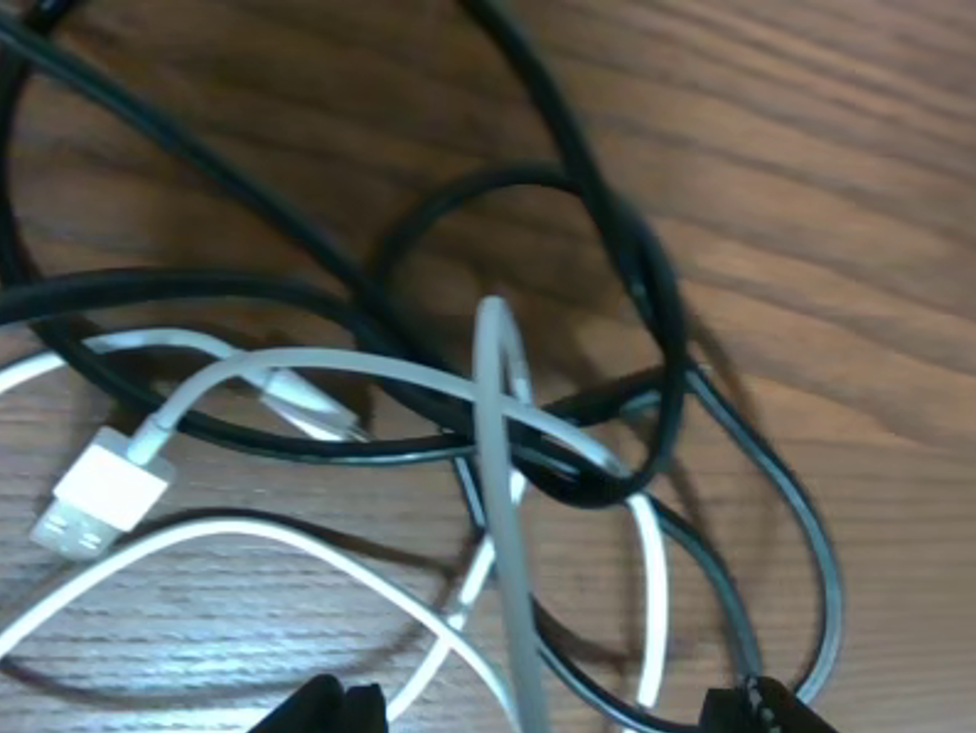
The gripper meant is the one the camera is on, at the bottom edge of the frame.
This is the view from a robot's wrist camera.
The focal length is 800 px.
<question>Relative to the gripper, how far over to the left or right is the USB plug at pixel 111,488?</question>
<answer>7.2 centimeters to the left</answer>
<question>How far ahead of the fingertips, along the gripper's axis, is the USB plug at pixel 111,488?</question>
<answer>4.6 centimeters</answer>
